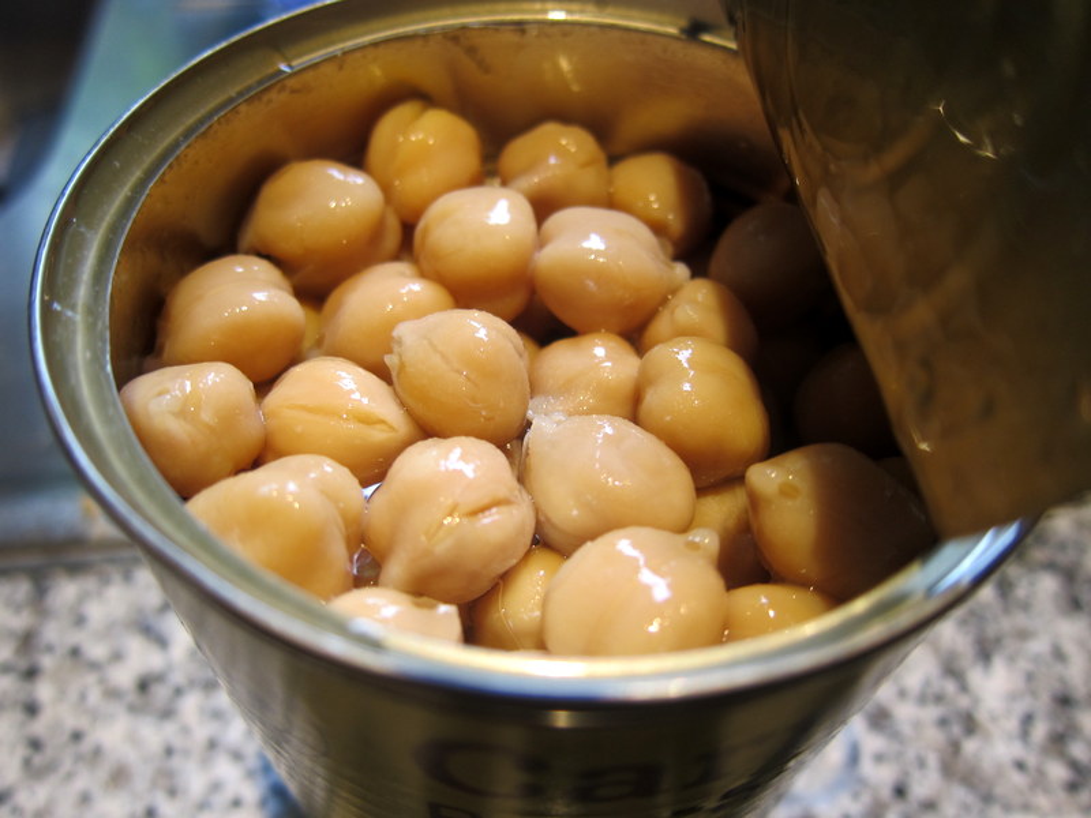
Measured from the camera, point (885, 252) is 11 cm away.
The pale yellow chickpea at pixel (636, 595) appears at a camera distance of 10 cm.
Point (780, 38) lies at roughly 12 cm from the camera.
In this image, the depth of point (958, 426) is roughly 10 cm.
